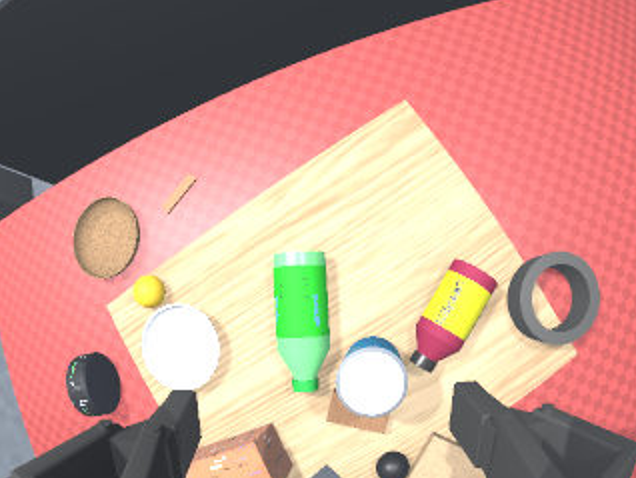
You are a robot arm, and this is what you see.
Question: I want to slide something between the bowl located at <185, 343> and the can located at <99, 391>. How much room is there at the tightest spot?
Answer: 0.066 m

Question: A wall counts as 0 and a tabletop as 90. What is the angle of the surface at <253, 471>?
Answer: 89 degrees

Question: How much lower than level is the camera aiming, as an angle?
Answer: 78 degrees

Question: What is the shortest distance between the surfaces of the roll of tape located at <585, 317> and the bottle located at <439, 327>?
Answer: 0.024 m

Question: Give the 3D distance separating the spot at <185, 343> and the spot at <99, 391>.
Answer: 0.133 m

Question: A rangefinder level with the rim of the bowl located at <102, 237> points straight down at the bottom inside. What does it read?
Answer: 0.024 m

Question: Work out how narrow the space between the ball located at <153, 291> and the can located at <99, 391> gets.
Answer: 0.092 m

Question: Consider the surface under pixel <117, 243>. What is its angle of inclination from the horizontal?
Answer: 0 degrees

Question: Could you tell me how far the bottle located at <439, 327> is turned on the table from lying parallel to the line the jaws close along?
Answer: 57 degrees

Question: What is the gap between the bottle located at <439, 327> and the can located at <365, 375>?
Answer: 0.008 m

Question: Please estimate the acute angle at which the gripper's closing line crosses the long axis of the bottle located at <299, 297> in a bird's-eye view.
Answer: 88 degrees

